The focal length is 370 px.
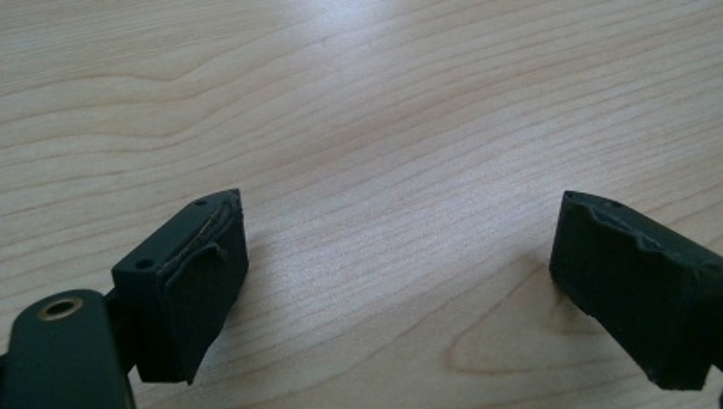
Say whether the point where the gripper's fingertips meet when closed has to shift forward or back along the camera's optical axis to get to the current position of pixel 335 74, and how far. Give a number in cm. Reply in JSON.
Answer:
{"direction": "forward", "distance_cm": 1.8}

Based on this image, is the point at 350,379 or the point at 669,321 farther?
the point at 350,379

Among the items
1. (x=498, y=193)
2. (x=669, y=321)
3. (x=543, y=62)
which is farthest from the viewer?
(x=543, y=62)

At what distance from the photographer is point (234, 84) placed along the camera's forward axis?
129 millimetres

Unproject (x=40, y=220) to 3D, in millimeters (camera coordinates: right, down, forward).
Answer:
(-93, 5, 106)

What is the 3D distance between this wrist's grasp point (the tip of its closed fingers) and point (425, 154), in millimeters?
25

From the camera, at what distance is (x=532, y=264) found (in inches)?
3.93

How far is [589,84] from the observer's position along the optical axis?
5.06 inches

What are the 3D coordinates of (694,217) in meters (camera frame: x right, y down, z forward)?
(0.097, 0.004, 0.106)

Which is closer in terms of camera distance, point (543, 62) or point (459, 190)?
point (459, 190)

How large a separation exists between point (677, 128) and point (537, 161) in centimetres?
5.1

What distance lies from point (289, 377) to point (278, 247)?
1.31 inches

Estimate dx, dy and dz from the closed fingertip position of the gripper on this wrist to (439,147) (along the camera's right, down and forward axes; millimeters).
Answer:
(14, -25, 5)

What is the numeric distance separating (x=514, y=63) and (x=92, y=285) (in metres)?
0.151

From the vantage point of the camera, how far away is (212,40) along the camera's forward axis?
0.139 meters

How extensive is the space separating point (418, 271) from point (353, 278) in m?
0.017

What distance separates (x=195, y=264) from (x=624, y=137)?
131mm

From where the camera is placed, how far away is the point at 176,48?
0.137m

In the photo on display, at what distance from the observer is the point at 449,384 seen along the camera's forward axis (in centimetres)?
8.7

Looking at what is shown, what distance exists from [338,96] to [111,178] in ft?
0.249

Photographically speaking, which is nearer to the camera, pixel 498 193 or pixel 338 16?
pixel 498 193

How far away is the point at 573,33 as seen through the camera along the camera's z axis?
5.53 inches

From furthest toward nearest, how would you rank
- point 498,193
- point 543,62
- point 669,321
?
point 543,62 > point 498,193 > point 669,321

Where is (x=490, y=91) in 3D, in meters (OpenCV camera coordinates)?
(0.045, -0.039, 0.127)

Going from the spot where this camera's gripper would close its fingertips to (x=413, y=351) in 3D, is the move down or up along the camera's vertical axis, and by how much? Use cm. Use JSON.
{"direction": "down", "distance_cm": 3.0}

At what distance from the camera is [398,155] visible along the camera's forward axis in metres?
0.115

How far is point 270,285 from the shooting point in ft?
0.320
